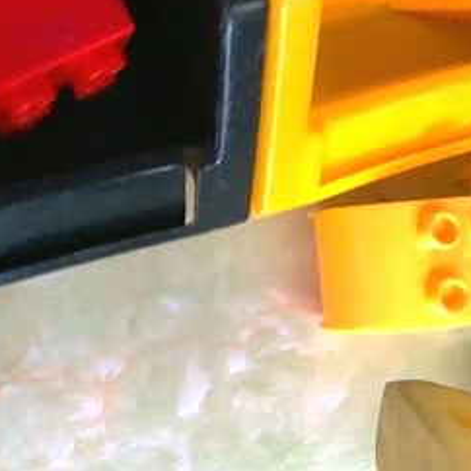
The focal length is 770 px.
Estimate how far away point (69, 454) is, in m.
0.20
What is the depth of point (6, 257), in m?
0.17
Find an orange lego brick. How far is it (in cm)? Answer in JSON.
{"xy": [407, 267], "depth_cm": 18.5}
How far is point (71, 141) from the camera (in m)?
0.21
